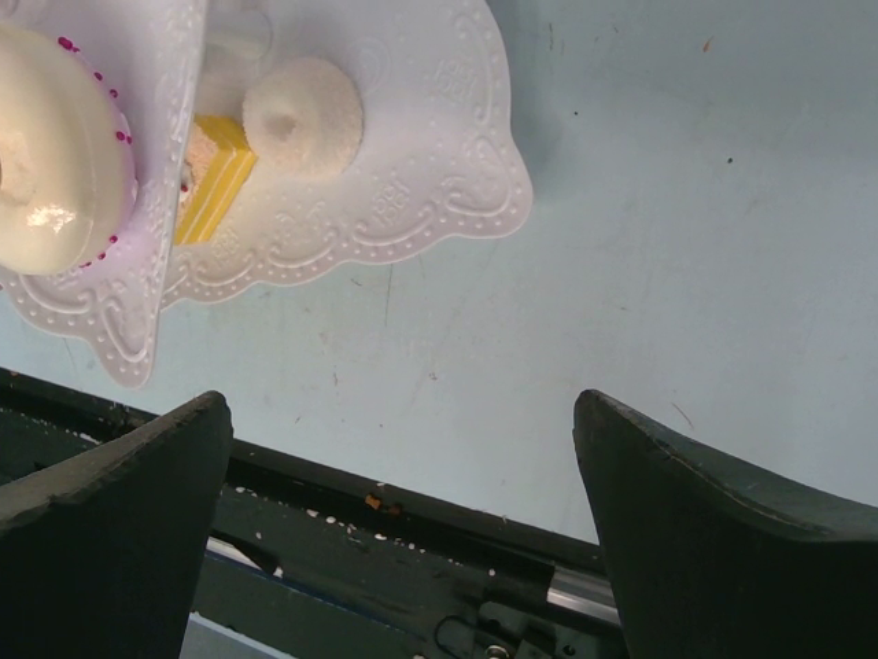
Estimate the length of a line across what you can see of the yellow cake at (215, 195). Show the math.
Physical span: about 6.7 cm
Edges: (209, 238), (228, 116)
Apparent span = sqrt((228 - 209)^2 + (238 - 116)^2) = 123 px
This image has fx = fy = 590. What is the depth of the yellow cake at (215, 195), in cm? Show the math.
Distance from the camera = focal length * physical span / apparent span = 590 * 6.7 / 123 = 32.1 cm
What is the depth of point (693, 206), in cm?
24.3
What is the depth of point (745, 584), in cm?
7.4
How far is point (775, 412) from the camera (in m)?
0.253
